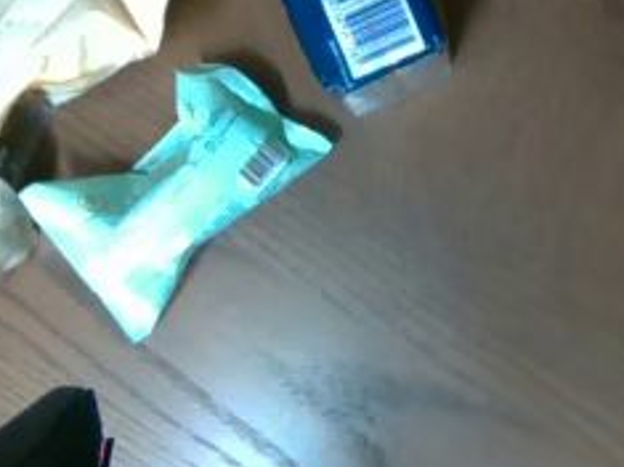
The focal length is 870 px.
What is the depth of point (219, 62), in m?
0.42
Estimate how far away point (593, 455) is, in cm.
38.4
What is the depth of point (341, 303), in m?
0.41
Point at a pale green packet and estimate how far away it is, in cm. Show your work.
Pixel: (128, 224)
Endpoints: (77, 269), (256, 91)
Size in pixels = √((256 - 77)² + (269 - 91)²) = 252 px
Real size ≈ 11.3 cm
Depth = focal length · real size / size in pixels = 870 · 11.3 / 252 = 39.0 cm
